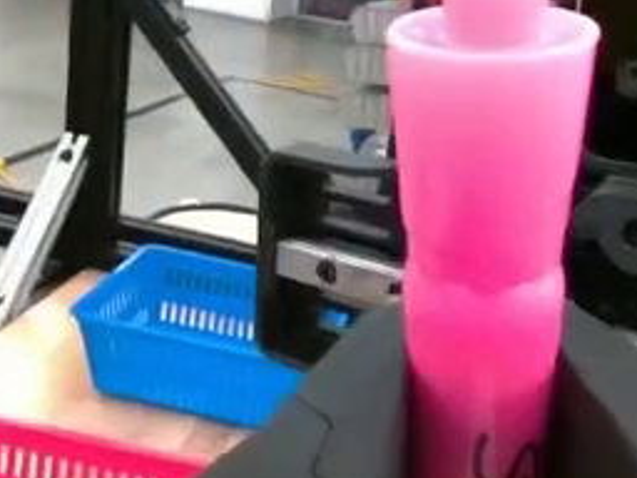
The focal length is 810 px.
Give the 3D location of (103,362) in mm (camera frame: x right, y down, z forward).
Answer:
(-124, 71, 484)

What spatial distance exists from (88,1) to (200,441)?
317 millimetres

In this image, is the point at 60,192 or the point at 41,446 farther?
the point at 60,192

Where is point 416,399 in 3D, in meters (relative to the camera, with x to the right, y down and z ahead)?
(0.010, 0.017, 0.084)

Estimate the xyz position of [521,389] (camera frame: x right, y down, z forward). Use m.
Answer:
(0.021, 0.015, 0.081)

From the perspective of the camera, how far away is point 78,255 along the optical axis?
640mm

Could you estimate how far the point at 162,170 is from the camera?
3124 millimetres

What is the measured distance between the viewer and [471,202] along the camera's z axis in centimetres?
7.4

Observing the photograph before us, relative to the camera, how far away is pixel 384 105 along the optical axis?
2.70 metres

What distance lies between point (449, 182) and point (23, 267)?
0.55 metres

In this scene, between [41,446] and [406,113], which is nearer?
[406,113]

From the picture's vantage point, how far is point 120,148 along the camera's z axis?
2.063 ft

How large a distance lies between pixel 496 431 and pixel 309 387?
21 millimetres

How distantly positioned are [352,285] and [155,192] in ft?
9.05

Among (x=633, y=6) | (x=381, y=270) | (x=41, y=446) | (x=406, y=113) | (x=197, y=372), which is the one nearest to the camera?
(x=406, y=113)

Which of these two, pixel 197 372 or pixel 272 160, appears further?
pixel 197 372

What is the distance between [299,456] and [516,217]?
0.095 feet

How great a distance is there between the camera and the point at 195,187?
299.6 centimetres

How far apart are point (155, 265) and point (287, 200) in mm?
374

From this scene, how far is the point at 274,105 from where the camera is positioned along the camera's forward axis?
3.98 m

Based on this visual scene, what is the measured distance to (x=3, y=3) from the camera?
5.31m

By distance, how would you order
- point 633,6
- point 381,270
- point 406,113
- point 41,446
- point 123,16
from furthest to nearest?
1. point 123,16
2. point 41,446
3. point 381,270
4. point 633,6
5. point 406,113

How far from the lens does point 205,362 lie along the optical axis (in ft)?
1.53
